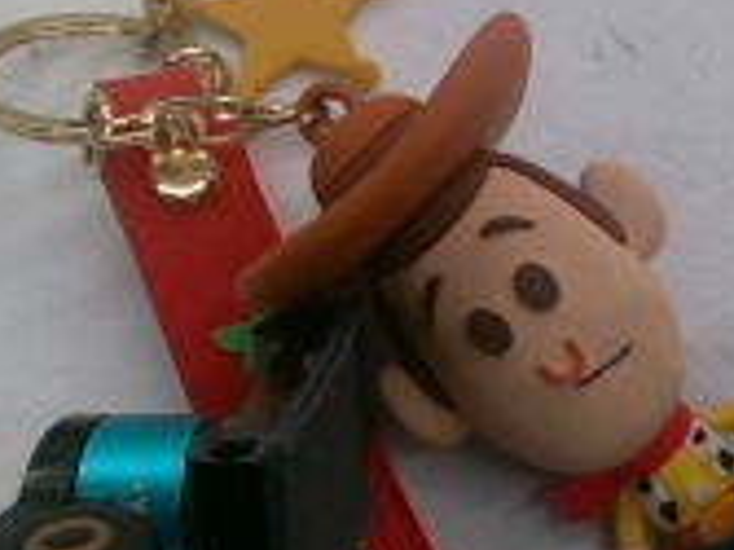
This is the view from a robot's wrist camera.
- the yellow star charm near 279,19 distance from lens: 0.136 m
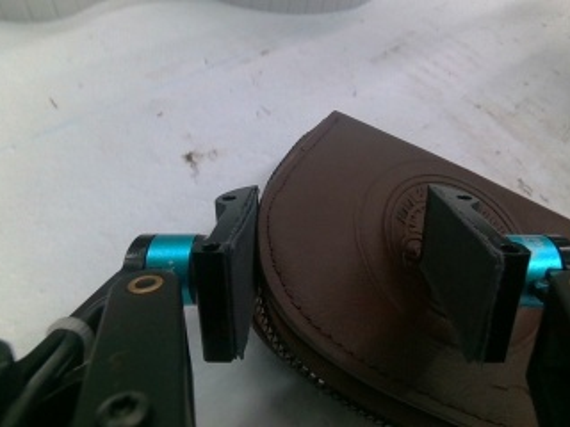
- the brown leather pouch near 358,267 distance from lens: 0.095 m
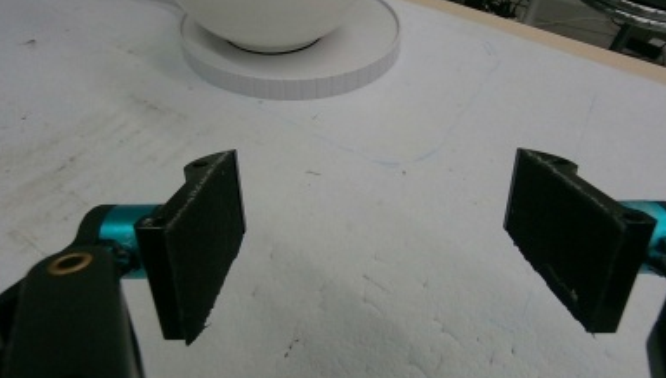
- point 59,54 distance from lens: 0.274 m
